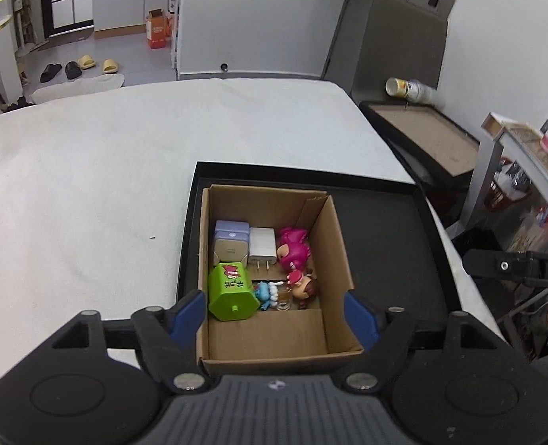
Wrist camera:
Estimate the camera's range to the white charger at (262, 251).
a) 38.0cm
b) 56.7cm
a) 38.0cm

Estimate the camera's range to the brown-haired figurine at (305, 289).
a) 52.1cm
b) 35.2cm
b) 35.2cm

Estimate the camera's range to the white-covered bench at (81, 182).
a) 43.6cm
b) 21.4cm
a) 43.6cm

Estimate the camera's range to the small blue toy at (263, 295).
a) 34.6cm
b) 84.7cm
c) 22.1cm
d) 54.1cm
a) 34.6cm

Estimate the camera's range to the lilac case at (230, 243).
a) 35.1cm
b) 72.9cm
a) 35.1cm

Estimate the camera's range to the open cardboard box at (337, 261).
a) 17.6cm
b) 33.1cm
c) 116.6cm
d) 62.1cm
b) 33.1cm

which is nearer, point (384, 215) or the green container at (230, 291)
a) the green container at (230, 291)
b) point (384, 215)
a) the green container at (230, 291)

